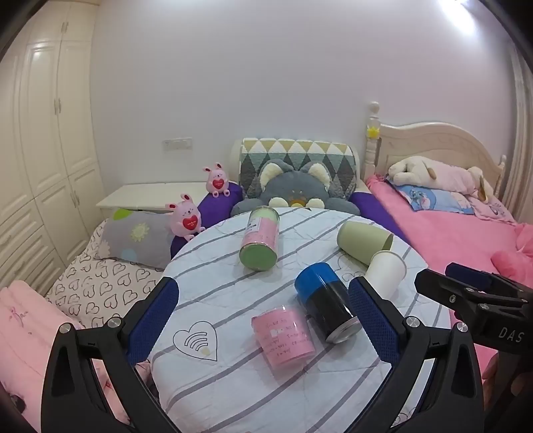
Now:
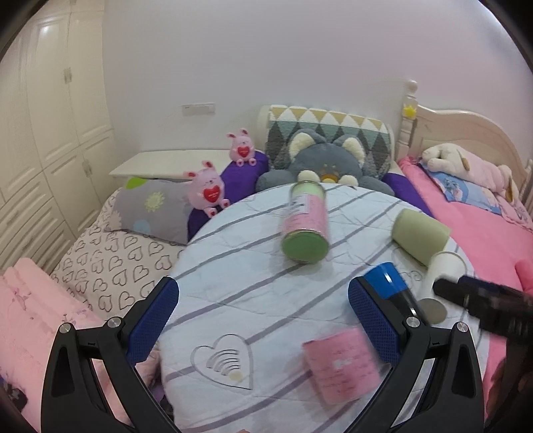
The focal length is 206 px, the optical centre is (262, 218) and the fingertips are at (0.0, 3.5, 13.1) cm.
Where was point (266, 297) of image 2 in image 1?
[228, 295]
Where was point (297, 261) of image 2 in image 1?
[253, 269]
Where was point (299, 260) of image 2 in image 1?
[254, 268]
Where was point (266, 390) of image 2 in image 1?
[228, 362]
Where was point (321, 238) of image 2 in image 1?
[269, 249]
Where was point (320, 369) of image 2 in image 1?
[263, 338]
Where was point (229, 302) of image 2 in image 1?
[201, 300]
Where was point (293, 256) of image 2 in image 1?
[249, 264]
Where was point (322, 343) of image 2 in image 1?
[261, 317]
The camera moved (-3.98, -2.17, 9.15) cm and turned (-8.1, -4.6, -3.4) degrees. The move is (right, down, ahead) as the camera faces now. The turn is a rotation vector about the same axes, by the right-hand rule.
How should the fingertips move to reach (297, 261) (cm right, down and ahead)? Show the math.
In image 1: (253, 269)
Lens distortion: small
With the camera's turn undone = (253, 269) rotated by (8.1, 4.6, 3.4) degrees = (267, 239)
Disparity in x = 267 − 297 = -30 px
Pixels from centre = 267 − 262 = 5 px
Depth = (focal length × move right − pixels from centre × move ahead) / disparity = (206 × (-3.98) − 5 × 9.15) / (-30) = (-819.88 − 45.75) / (-30) = -865.63 / (-30) = 28.9 cm
Right of the camera ≈ 5.1 cm
Down from the camera ≈ 6.2 cm
Offset = (right, down, depth) − fingertips = (5.1, 6.2, 28.9) − (0.0, 3.5, 13.1) = (5.1, 2.7, 15.8) cm
Between the fingers? no
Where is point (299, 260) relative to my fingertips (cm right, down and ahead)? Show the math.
In image 1: (254, 268)
Lens distortion: small
With the camera's turn undone = (254, 268) rotated by (8.1, 4.6, 3.4) degrees = (269, 238)
Disparity in x = 269 − 299 = -30 px
Pixels from centre = 269 − 262 = 7 px
Depth = (focal length × move right − pixels from centre × move ahead) / disparity = (206 × (-3.98) − 7 × 9.15) / (-30) = (-819.88 − 64.05) / (-30) = -883.93 / (-30) = 29.5 cm
Right of the camera ≈ 5.5 cm
Down from the camera ≈ 6.1 cm
Offset = (right, down, depth) − fingertips = (5.5, 6.1, 29.5) − (0.0, 3.5, 13.1) = (5.5, 2.6, 16.4) cm
Between the fingers? no
